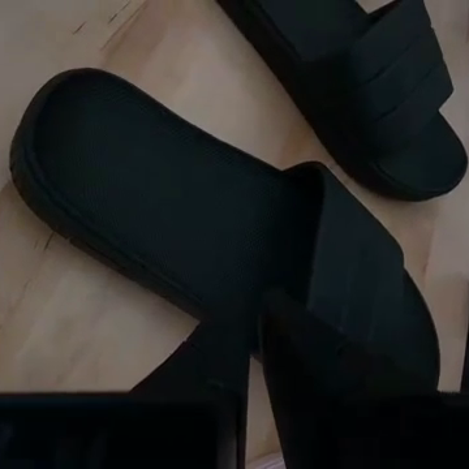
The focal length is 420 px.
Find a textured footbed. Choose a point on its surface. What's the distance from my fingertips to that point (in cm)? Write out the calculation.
Where the fingertips would meet: pixel (254, 312), depth ≈ 11.0 cm
Textured footbed: pixel (158, 197), depth ≈ 20.6 cm
Ahead = object depth - fingertip depth = 20.6 - 11.0 = 9.6 cm
Right of the fingertips ≈ -3.8 cm
Down from the fingertips ≈ -3.9 cm
Total distance = √(ahead² + right² + down²) = √(9.6² + (-3.8)² + (-3.9)²) = 11.0 cm
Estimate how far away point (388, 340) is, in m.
0.22
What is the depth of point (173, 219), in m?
0.21
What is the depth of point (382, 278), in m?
0.23
